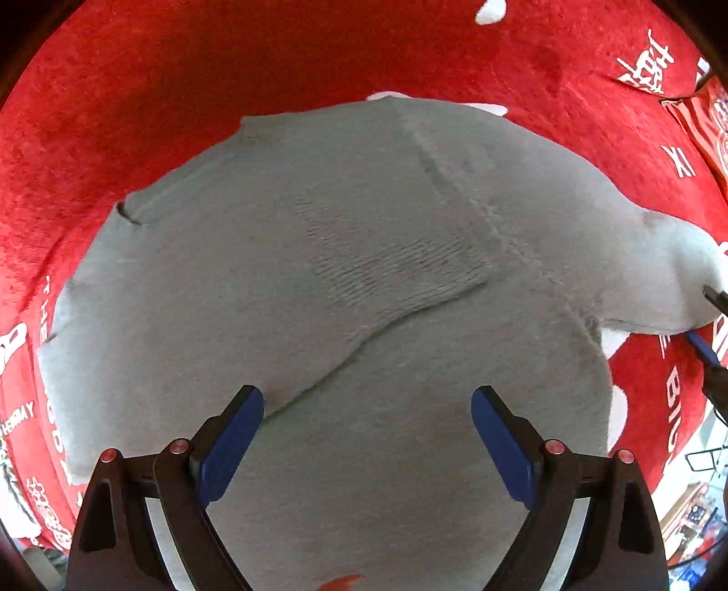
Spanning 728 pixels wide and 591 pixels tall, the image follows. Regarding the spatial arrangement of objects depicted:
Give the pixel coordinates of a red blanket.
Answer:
(228, 59)

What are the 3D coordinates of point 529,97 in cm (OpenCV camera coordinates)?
(18.9, -24.5, 21.0)

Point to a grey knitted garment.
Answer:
(319,273)

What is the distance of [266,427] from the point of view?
13.3 centimetres

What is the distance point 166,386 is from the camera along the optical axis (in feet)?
0.440

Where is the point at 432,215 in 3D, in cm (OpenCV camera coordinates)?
(4.1, -5.8, 16.2)

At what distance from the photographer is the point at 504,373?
0.137 meters

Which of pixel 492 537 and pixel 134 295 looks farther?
pixel 134 295

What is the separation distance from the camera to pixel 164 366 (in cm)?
13.7

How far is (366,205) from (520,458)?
152mm

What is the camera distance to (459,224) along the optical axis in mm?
160

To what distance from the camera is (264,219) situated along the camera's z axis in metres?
0.162

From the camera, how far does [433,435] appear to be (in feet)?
0.427

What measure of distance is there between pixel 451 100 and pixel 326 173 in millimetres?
155

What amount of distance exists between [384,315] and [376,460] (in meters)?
0.075

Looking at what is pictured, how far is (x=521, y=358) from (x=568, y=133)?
27.9 cm

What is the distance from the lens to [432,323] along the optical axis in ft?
0.479
